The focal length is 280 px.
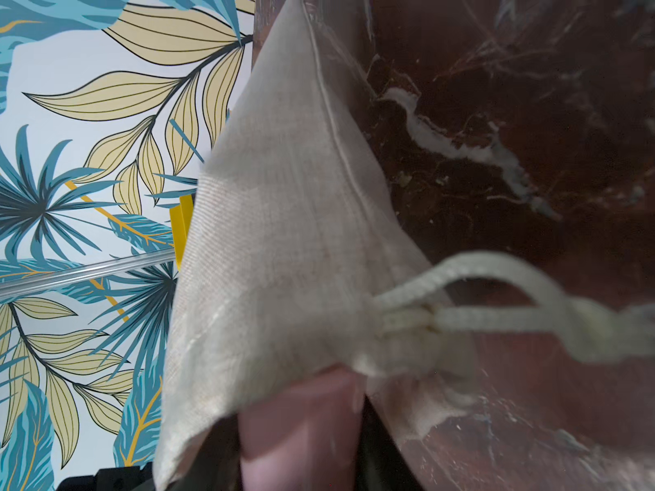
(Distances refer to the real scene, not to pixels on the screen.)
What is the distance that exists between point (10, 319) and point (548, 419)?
1.167 m

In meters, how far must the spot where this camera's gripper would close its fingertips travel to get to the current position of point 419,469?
0.190

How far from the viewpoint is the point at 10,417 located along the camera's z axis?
0.628 metres

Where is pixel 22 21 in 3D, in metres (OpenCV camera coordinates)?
(-0.381, -0.261, 0.298)

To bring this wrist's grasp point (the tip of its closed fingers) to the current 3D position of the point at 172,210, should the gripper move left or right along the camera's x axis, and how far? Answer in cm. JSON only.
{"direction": "left", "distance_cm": 31.3}

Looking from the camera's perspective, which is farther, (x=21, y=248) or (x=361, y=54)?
(x=21, y=248)

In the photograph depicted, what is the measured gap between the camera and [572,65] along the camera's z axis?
0.322 feet

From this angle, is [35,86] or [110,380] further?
[110,380]

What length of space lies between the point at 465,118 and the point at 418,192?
0.044 meters

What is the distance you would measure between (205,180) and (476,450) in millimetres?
197

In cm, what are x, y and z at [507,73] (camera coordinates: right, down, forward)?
(6.9, -6.2, 11.5)

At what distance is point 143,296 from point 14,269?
0.335 metres

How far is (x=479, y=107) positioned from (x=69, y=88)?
55.4 cm

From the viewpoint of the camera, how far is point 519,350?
0.441 ft

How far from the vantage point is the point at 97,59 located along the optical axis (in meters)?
0.363

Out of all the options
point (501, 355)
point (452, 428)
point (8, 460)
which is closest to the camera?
point (501, 355)

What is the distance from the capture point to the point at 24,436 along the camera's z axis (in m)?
0.625

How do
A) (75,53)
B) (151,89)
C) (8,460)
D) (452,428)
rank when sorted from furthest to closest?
(8,460) → (151,89) → (75,53) → (452,428)

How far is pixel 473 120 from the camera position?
130 millimetres

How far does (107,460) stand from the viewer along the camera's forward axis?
2.182 feet

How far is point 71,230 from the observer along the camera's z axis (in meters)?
0.640

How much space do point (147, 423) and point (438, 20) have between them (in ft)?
3.222

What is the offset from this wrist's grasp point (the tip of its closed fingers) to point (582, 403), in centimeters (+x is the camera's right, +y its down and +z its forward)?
(10.6, 0.7, 2.2)

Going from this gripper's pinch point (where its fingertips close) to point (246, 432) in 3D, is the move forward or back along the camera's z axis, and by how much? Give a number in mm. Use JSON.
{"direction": "back", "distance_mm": 35}

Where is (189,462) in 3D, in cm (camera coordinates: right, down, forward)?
(-3.6, 5.2, 6.9)

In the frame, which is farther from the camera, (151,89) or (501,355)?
(151,89)

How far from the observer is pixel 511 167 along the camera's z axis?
121mm
